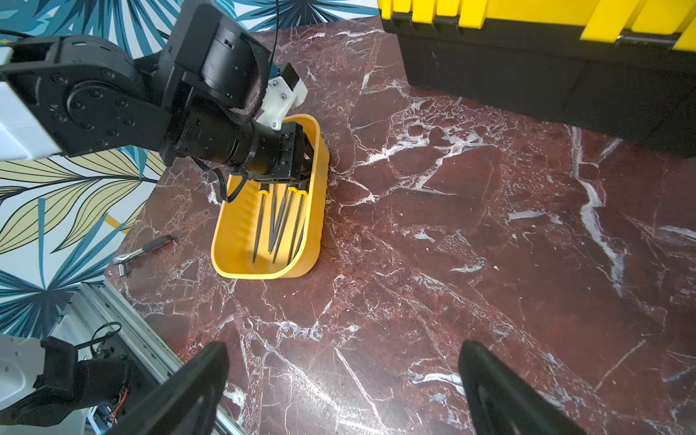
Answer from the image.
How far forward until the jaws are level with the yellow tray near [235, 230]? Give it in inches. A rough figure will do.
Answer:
11 in
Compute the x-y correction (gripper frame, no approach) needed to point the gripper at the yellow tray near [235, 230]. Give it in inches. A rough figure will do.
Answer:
left: 7 in, down: 5 in
